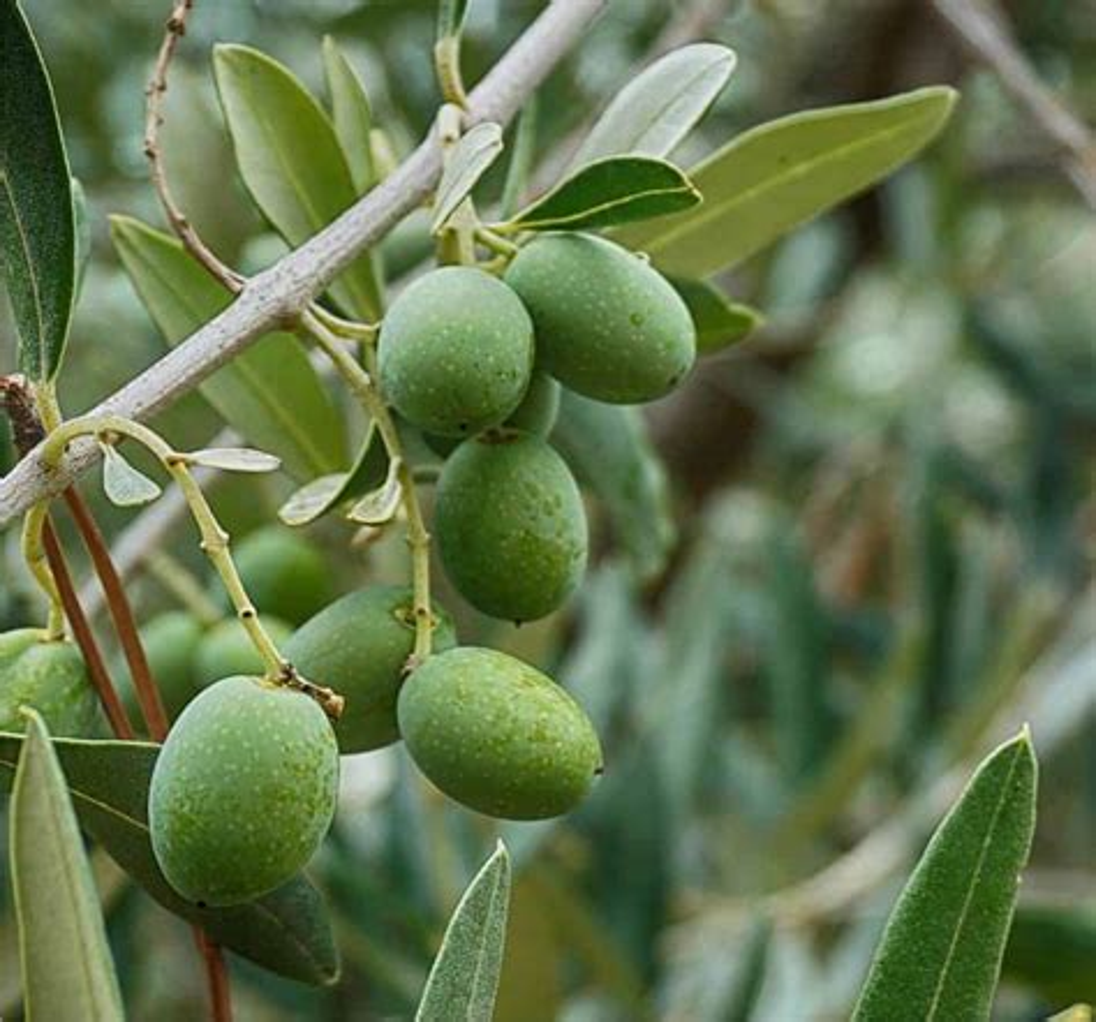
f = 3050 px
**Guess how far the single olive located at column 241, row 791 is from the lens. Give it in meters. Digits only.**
0.278

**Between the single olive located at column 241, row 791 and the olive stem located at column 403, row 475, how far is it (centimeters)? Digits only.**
4.8

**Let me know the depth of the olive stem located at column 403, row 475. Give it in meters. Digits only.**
0.313

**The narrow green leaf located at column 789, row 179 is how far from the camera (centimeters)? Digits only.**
37.2

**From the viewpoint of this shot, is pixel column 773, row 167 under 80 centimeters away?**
Yep

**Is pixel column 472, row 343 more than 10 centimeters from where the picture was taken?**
Yep

